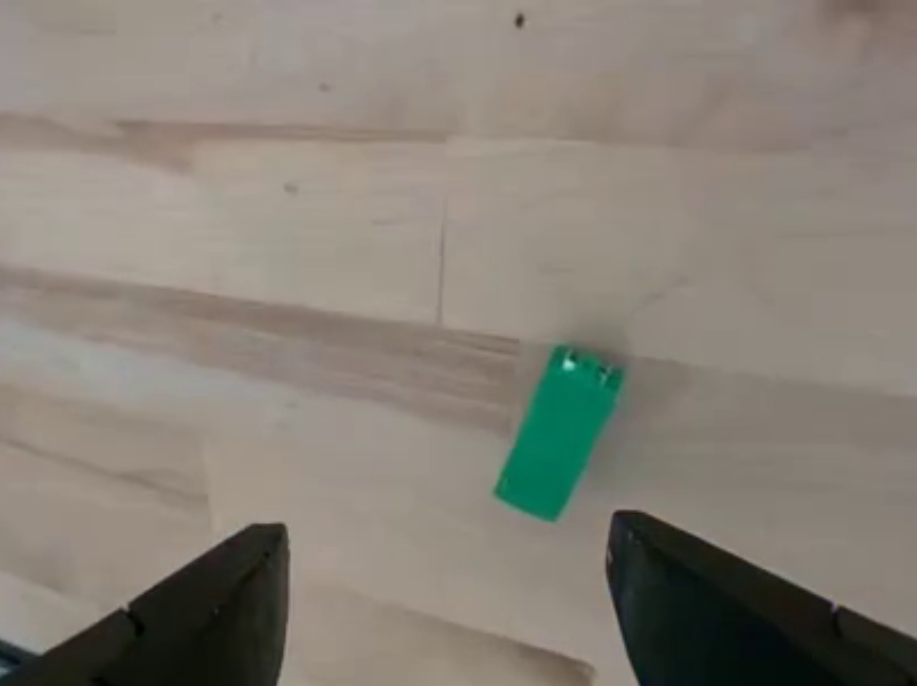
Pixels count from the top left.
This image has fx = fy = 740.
> Let me know whether the small green stapler exceeds 3.5cm in width. (yes/no)
no
> real length of the small green stapler in centimeters?
around 3.8cm
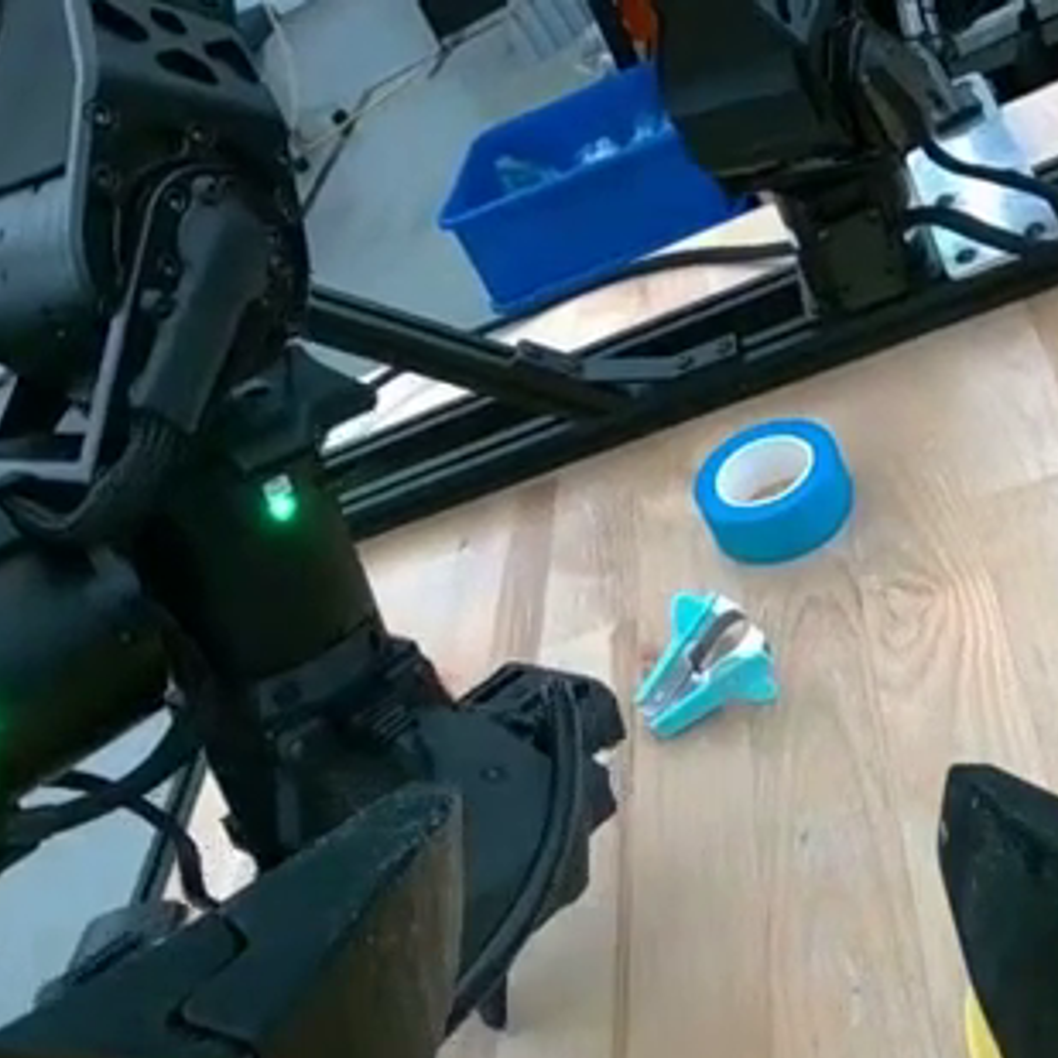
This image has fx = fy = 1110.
> Let me know whether the light-blue stapler remover exceeds 8cm in width. (yes/no)
no
